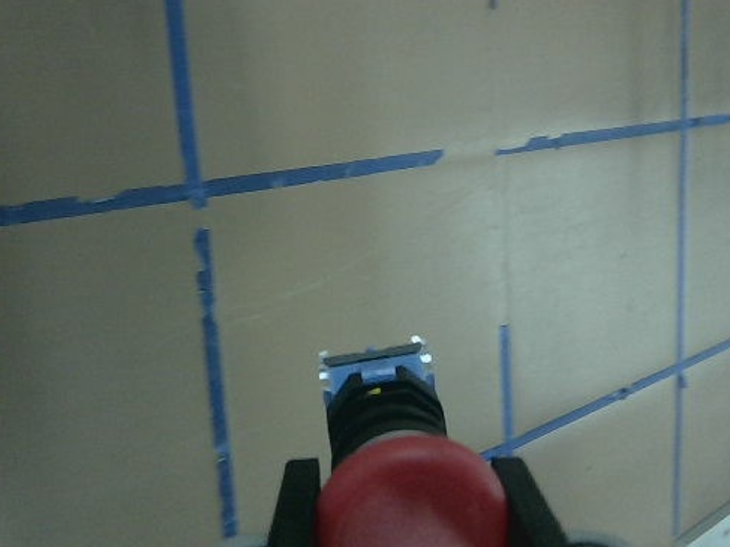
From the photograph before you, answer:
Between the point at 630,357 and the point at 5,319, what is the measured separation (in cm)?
53.2

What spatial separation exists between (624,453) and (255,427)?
1.310 feet

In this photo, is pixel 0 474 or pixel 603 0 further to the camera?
pixel 603 0

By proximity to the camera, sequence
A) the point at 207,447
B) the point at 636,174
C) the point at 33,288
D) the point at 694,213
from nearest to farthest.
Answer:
1. the point at 33,288
2. the point at 207,447
3. the point at 636,174
4. the point at 694,213

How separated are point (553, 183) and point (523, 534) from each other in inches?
18.45

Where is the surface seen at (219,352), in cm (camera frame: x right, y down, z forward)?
(-8.6, 4.7, 40.9)

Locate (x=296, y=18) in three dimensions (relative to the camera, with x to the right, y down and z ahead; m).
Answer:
(-0.041, -0.153, 0.411)

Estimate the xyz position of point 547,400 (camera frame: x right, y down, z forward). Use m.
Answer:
(0.154, 0.107, 0.592)

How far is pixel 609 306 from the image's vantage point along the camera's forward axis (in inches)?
24.69

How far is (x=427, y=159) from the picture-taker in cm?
48.4

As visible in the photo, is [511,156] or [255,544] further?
[511,156]

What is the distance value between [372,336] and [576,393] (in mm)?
236

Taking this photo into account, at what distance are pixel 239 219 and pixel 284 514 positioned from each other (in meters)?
0.290

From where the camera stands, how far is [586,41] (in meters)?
0.566

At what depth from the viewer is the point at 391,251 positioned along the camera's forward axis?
0.475 metres

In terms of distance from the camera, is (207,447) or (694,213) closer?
(207,447)

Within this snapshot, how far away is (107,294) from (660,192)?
50.7 cm

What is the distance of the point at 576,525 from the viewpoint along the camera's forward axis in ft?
2.085

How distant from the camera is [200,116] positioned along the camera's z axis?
1.259ft

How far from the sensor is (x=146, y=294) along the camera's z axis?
1.243ft

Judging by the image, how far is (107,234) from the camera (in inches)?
14.28

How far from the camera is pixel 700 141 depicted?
681mm

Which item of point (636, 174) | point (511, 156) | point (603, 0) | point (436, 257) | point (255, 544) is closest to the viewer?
point (255, 544)
